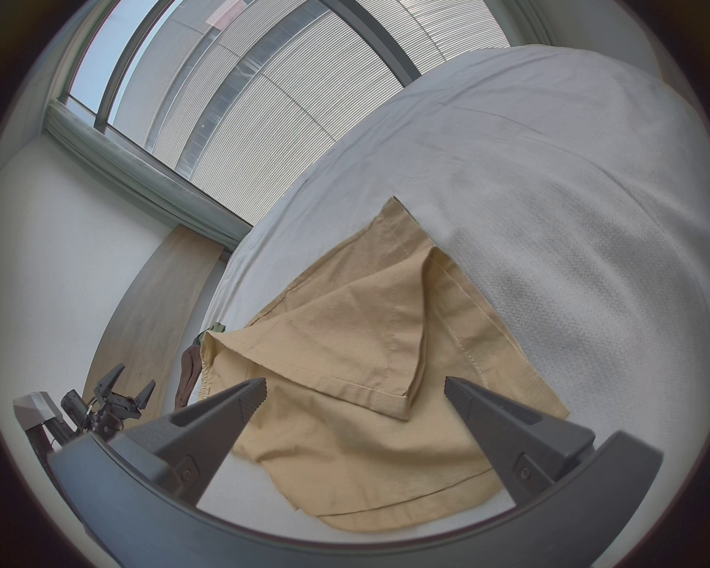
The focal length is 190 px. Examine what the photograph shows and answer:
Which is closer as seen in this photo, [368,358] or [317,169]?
[368,358]

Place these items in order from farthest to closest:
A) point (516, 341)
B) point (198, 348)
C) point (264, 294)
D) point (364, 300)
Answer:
point (198, 348) → point (264, 294) → point (364, 300) → point (516, 341)

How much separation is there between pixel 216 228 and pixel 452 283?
147.0 centimetres

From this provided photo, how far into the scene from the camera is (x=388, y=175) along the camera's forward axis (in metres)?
0.267

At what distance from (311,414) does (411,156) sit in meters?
0.338

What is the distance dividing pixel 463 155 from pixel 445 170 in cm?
3.0

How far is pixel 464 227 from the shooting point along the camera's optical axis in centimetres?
13.1

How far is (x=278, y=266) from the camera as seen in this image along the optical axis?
0.396 m

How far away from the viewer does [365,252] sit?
0.200 metres

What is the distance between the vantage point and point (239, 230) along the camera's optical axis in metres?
1.188

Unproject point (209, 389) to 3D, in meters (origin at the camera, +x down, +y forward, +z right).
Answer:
(0.203, 0.285, -0.278)

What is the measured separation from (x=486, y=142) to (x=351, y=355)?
0.262 metres

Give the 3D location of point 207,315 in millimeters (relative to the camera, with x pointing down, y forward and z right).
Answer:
(165, 841, -765)

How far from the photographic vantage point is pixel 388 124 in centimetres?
41.9

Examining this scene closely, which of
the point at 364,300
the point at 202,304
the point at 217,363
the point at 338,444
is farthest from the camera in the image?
the point at 202,304

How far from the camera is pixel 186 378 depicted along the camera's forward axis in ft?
1.424

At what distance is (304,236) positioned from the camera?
37.0 centimetres

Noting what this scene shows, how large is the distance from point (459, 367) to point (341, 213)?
28.1 centimetres

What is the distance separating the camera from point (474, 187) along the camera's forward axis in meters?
0.143

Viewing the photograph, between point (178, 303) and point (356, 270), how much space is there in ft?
3.894

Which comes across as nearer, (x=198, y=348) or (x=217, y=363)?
(x=217, y=363)

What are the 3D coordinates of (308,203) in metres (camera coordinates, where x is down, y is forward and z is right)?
(-0.210, 0.476, -0.119)
